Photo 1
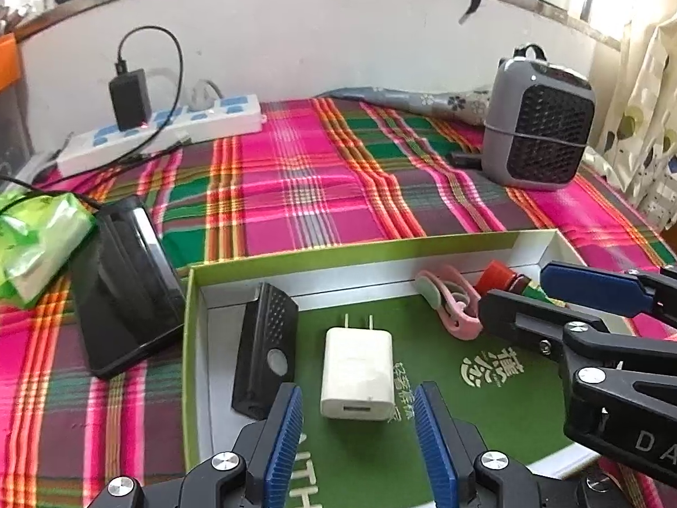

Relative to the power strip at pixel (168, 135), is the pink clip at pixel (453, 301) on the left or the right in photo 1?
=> Right
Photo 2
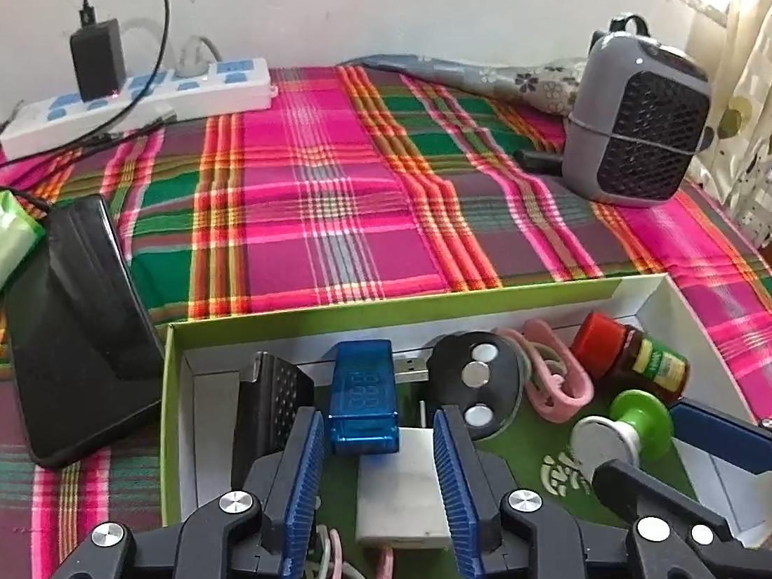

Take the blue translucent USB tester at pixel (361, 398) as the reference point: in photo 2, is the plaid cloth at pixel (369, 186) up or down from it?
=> Up
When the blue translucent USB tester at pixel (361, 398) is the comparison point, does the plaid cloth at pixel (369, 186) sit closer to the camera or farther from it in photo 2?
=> Farther
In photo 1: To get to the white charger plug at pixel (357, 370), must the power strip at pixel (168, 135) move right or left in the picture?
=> Right
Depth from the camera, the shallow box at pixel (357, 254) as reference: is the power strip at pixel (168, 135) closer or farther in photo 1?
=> Farther
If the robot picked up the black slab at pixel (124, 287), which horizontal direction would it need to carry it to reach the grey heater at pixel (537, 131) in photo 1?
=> Right
